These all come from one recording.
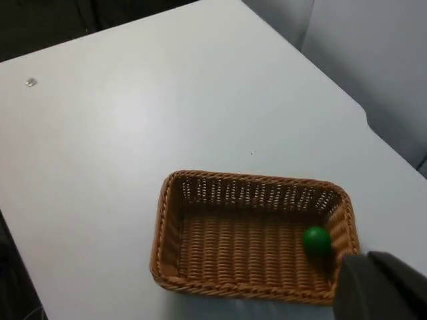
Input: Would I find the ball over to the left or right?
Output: right
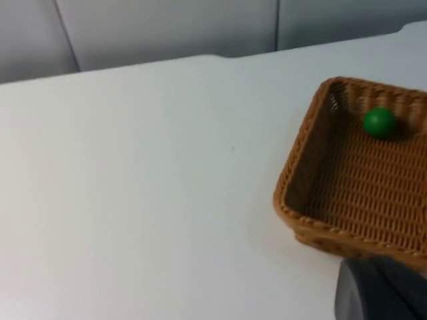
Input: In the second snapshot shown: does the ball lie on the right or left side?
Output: right
